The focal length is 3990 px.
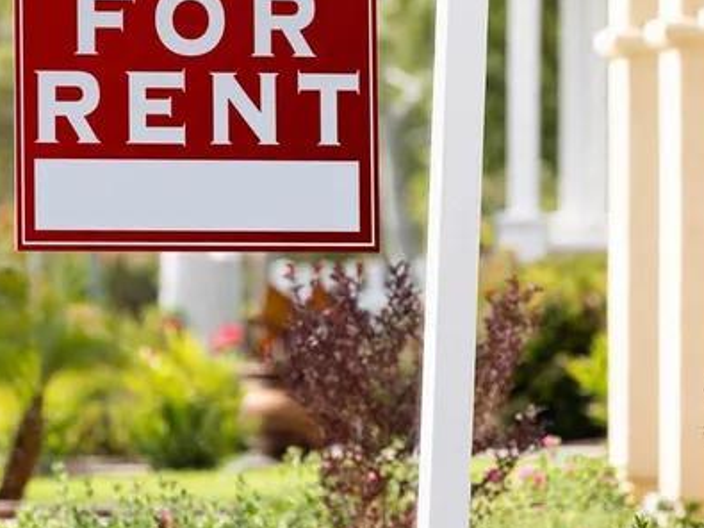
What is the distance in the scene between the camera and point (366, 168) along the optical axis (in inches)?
409

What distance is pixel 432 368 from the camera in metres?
10.2

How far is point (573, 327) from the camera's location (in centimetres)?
2817

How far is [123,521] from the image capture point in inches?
538

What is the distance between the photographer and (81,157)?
1032cm

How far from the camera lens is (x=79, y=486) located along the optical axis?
21.2 m

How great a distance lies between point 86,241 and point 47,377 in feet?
33.4

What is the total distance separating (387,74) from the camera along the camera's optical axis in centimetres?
6267

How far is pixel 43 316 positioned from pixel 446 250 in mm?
10621

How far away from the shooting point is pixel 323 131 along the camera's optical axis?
10364mm

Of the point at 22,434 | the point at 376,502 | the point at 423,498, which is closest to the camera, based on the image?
the point at 423,498

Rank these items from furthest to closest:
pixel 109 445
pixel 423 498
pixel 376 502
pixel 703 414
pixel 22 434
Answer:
1. pixel 109 445
2. pixel 22 434
3. pixel 703 414
4. pixel 376 502
5. pixel 423 498

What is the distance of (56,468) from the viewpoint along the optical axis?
14670 millimetres

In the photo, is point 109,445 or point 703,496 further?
point 109,445

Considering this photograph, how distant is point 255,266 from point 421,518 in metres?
58.5

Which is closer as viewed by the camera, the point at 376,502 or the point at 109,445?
the point at 376,502

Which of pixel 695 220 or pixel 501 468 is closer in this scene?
pixel 501 468

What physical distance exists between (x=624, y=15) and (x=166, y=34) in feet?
28.9

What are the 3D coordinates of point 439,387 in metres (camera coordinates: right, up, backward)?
(0.22, -0.32, -10.16)

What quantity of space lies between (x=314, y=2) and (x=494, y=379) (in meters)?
5.32

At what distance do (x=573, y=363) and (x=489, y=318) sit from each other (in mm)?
11281

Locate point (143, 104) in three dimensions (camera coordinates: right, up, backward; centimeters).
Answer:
(-54, 41, -1035)

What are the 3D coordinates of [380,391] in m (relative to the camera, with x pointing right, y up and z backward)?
(0.10, -0.46, -14.35)
